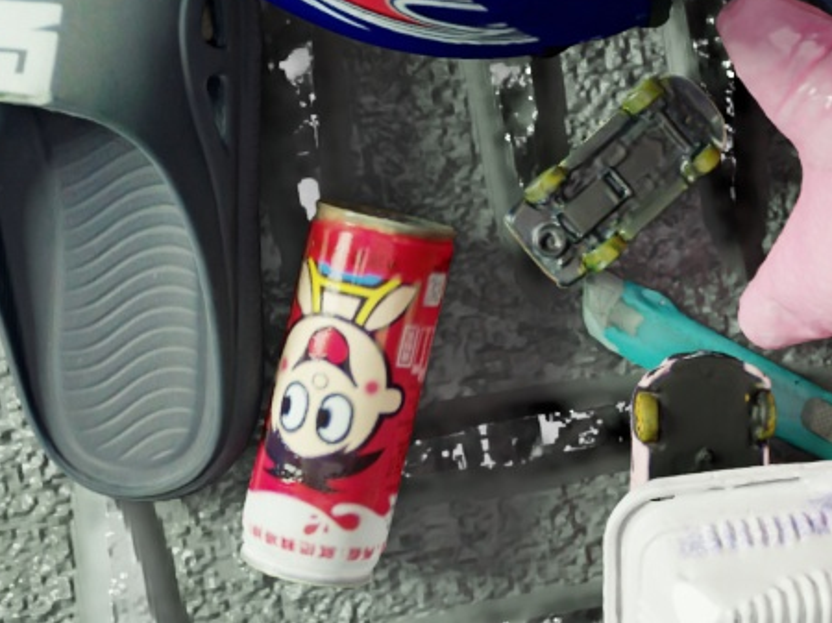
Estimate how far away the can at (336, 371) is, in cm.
61.8
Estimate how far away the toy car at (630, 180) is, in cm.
63.8
